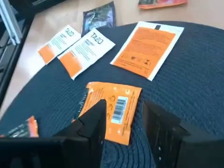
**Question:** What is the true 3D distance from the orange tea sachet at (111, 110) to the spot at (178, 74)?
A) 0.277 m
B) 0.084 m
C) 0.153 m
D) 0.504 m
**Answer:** B

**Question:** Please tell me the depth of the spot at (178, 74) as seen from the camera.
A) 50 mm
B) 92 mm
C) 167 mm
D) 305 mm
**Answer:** C

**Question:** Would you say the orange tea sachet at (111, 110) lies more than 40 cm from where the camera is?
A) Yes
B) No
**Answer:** B

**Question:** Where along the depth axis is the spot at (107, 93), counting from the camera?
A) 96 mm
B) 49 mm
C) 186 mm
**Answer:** C

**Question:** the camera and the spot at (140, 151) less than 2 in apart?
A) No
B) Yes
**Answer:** A

